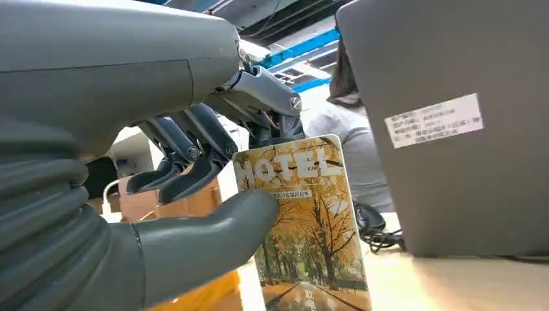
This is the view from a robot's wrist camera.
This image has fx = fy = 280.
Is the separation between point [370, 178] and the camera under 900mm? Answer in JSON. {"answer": true}
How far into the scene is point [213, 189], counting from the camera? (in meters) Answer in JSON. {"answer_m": 0.228}
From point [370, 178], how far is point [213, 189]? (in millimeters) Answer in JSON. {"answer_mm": 517}
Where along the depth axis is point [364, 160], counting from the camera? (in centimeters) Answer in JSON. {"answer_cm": 65.7}
